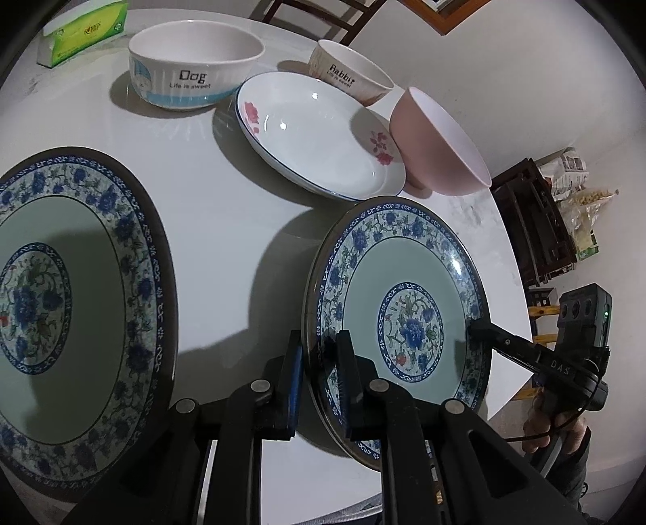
* **pixel 171,204-to-pixel 231,128 depth gap:** 0.041 m
* **pixel 347,239 vs pixel 472,112 nearer:** pixel 347,239
* **depth order pixel 510,146 vs pixel 361,105 - farther:** pixel 510,146
* **real distance pixel 510,146 to pixel 231,128:** 2.072 m
* **d(pixel 472,112, pixel 171,204):** 1.678 m
* **3D dist pixel 226,146 to pixel 361,105:** 0.166 m
* **sensor-to-pixel 226,146 distance:** 0.161 m
